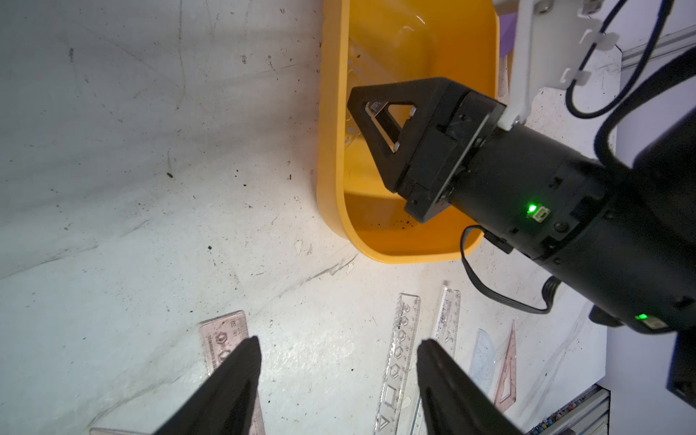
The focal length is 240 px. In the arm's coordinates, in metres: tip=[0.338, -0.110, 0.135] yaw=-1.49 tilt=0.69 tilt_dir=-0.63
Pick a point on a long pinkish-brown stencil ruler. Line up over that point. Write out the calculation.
Long pinkish-brown stencil ruler: pixel (226, 336)
Going straight down, the gripper lands at: (274, 286)
Gap right in the picture ≈ -0.035 m
Gap up in the picture ≈ -0.030 m
Picture right, in the arm's axes = (cos(yaw), sin(yaw)) = (cos(-1.49), sin(-1.49)) = (0.081, -0.997)
Picture up, in the arm's axes = (-sin(yaw), cos(yaw)) = (0.997, 0.081)
Move = gap right × picture right + gap up × picture up = -0.035 × (0.081, -0.997) + (-0.030) × (0.997, 0.081) = (-0.033, 0.032) m
Target = tip + move = (0.338, -0.110) + (-0.033, 0.032) = (0.305, -0.078) m
Distance to move = √((-0.033)² + 0.032²) = 0.046 m
Lined up before moving (within 0.02 m)? 0.046 ≥ 0.02, so no
